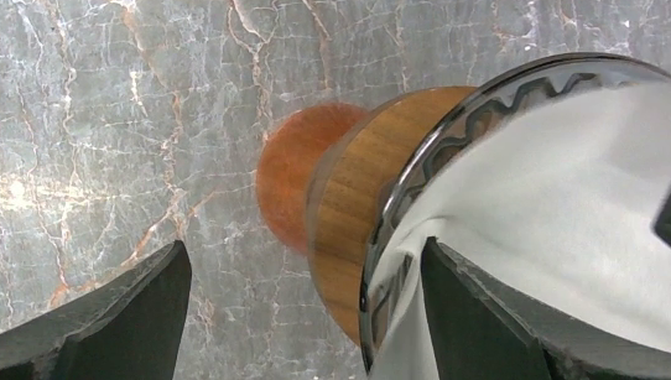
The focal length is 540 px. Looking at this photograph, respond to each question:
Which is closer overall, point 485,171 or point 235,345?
point 485,171

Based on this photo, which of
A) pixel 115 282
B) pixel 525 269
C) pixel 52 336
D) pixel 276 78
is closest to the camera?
pixel 52 336

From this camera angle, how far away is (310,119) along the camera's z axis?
0.30 m

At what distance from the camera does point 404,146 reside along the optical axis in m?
0.16

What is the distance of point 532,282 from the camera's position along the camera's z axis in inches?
6.31

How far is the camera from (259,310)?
0.32 meters

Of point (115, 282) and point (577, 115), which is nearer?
point (115, 282)

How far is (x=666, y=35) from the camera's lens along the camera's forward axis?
0.37 m

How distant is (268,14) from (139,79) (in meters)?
0.08

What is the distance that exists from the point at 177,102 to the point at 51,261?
0.11 m

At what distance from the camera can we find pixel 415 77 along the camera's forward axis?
32.1 cm

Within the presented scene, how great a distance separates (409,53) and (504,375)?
256 mm

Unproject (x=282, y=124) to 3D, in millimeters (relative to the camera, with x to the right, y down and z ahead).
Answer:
(-30, -37, 302)

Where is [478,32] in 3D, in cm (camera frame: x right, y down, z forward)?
(8.6, -9.5, 32.9)

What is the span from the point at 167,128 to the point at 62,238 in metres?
0.08

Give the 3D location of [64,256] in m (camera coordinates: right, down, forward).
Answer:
(-0.145, 0.036, 0.278)

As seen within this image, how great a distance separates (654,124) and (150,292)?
12.7 cm

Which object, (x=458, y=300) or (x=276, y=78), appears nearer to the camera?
(x=458, y=300)

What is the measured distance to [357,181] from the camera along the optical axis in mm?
163

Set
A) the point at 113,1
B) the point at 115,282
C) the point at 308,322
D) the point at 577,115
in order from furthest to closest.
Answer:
the point at 308,322 > the point at 113,1 > the point at 577,115 > the point at 115,282

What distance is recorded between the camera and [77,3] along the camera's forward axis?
262mm

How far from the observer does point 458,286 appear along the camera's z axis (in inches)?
4.50

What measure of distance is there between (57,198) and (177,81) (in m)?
0.09
